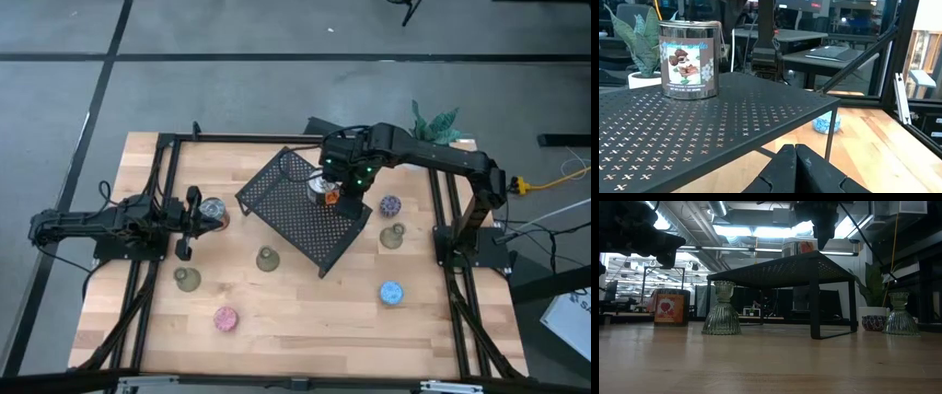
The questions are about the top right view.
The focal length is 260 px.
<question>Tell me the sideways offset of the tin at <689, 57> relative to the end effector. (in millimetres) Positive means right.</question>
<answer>-108</answer>
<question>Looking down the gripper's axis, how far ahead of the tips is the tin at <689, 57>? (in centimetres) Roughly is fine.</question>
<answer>23</answer>
